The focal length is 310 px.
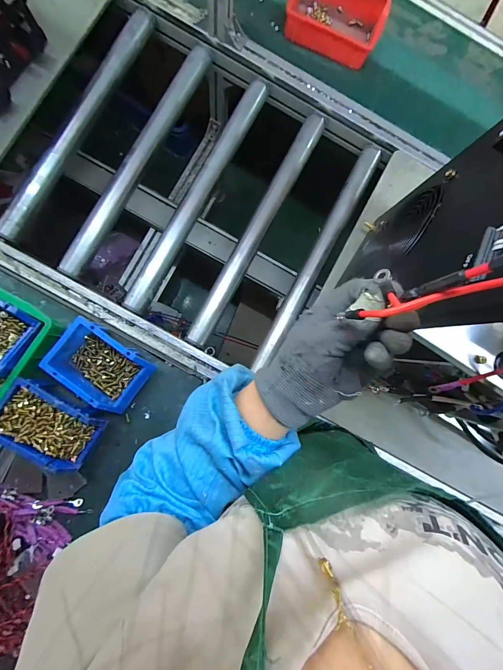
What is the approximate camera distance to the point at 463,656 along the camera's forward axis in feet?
0.509

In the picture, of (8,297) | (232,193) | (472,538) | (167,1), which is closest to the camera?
(472,538)

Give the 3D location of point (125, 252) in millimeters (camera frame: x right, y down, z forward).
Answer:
(-474, -312, 1132)

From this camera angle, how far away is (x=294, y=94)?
693 millimetres

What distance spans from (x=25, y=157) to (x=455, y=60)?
3.736 feet

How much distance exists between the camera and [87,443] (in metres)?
0.529

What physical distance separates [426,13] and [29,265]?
1052 mm

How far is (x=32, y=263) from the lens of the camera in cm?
61.1

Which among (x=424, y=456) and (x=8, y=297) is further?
(x=424, y=456)

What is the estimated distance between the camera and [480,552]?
20.0 cm

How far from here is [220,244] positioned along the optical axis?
0.881 meters

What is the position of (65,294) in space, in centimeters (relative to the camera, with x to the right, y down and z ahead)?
(-37.6, -8.2, 60.9)

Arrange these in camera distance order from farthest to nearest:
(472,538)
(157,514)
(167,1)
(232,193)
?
(232,193)
(167,1)
(157,514)
(472,538)

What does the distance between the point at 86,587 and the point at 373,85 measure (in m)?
0.970

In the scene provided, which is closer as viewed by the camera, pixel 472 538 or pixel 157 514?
pixel 472 538

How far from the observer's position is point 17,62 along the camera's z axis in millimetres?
605

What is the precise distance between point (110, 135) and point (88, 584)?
1544mm

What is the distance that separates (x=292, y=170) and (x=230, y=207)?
2.377ft

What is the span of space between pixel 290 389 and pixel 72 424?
439mm

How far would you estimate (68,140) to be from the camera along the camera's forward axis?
2.100ft

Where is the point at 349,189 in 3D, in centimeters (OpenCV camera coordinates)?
(22.1, -32.9, 69.3)

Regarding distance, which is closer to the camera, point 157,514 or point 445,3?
point 157,514

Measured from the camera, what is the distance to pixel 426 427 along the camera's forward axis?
67.4 centimetres
